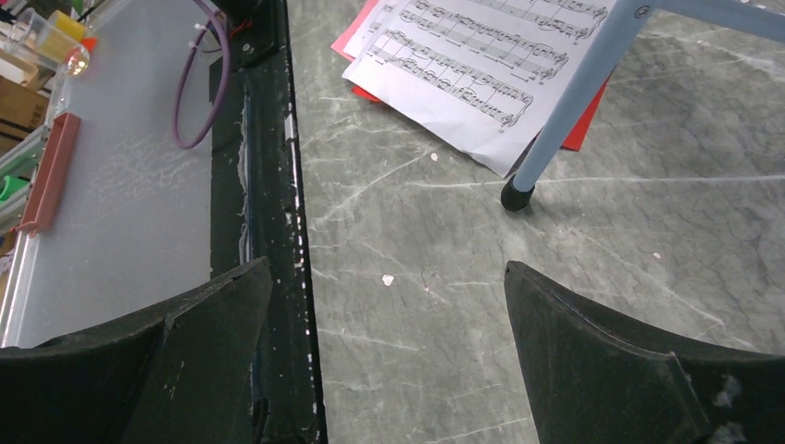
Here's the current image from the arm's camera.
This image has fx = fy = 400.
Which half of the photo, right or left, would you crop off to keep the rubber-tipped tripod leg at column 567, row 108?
left

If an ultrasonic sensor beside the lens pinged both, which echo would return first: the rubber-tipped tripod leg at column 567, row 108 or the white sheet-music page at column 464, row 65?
the rubber-tipped tripod leg

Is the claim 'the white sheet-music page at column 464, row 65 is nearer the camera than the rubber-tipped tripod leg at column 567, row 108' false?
yes

